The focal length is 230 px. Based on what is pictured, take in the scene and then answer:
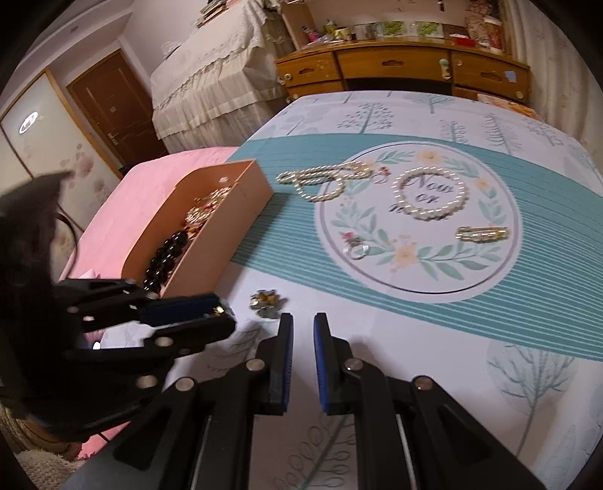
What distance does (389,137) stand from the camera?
0.826 ft

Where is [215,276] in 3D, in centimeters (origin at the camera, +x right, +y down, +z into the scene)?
(-8.2, 1.6, 20.6)

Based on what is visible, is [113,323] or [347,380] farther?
[113,323]

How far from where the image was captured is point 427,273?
14.7cm

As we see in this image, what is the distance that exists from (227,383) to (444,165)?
0.26m

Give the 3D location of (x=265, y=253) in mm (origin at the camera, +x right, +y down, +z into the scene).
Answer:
(-33, -5, 207)

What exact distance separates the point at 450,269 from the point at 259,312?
0.15m

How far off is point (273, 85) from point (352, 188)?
120.8cm

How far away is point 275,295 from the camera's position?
178 mm

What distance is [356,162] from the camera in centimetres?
23.9

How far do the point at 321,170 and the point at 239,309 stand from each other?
174 millimetres

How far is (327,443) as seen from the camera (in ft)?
0.35

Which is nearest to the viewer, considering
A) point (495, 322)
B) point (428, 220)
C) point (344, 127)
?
point (495, 322)

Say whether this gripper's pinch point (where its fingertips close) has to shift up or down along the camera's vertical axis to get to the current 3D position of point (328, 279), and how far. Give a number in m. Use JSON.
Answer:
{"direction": "up", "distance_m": 0.021}

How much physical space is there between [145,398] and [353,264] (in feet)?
0.52

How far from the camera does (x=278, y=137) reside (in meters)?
0.35

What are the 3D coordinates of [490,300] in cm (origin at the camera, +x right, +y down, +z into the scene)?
(12.9, 2.8, 11.8)

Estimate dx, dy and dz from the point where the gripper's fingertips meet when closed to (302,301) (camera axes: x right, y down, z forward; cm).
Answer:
(-0.1, -0.5, 4.0)

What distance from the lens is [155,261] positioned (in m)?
0.25

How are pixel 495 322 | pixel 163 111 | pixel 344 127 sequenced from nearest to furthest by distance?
pixel 495 322 < pixel 344 127 < pixel 163 111

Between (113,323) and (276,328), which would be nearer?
(113,323)

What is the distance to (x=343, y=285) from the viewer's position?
0.540ft

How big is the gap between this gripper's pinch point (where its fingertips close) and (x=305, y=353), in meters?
0.03

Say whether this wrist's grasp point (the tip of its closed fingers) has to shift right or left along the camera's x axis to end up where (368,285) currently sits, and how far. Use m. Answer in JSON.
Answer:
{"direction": "right", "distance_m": 0.046}

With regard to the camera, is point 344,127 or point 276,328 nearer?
point 276,328

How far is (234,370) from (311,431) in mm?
84

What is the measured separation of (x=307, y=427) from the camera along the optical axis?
0.12m
